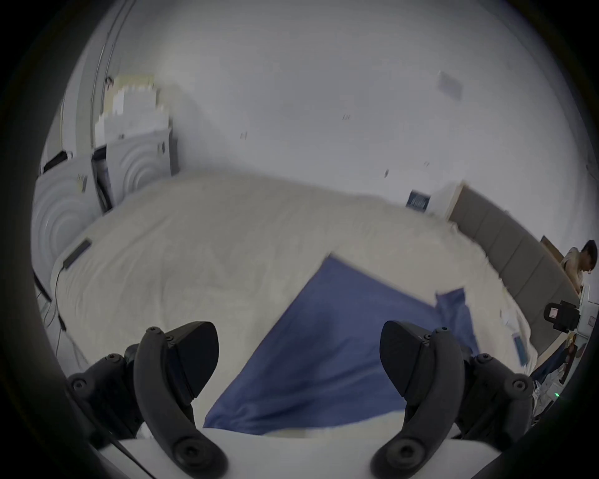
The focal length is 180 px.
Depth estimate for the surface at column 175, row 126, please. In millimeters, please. Approximately 994 millimeters.
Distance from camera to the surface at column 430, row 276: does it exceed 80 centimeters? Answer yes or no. No.
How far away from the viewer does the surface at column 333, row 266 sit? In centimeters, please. Approximately 47.6 centimeters.
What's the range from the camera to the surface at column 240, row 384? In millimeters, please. Approximately 214 millimeters.
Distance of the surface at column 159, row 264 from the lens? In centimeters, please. Approximately 37.5 centimeters.
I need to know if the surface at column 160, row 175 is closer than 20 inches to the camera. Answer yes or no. No.
